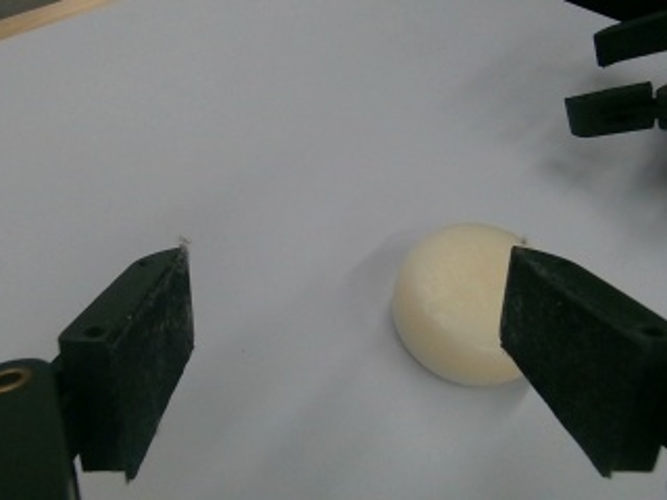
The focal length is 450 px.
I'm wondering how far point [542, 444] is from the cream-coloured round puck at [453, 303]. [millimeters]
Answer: 67 millimetres.
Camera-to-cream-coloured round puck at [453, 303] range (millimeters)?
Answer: 176 millimetres.
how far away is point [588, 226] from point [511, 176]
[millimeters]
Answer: 49 millimetres.
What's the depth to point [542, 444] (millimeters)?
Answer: 181 millimetres.
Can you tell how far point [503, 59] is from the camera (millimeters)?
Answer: 349 millimetres.
